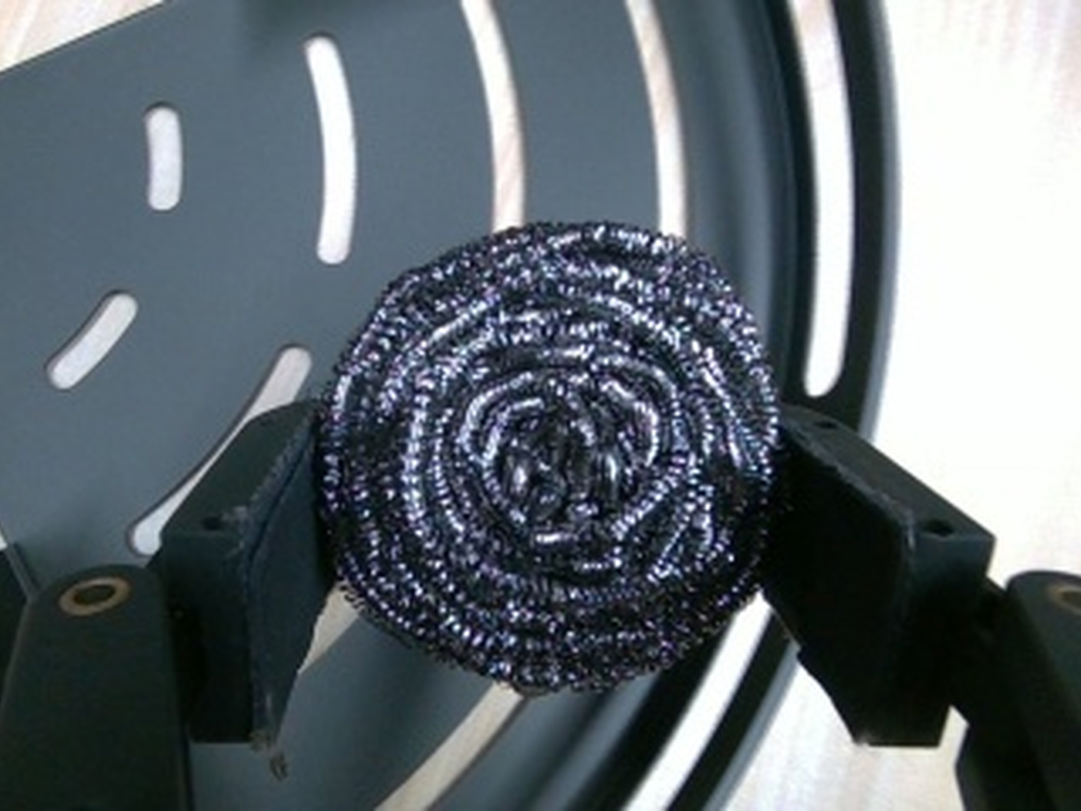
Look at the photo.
From the image, the width of the round steel scourer near 548,413 is estimated at 47 mm.
Checking the round steel scourer near 548,413 against the dark fan-shaped slotted rack near 11,228, the farther from the camera turns out to be the dark fan-shaped slotted rack.
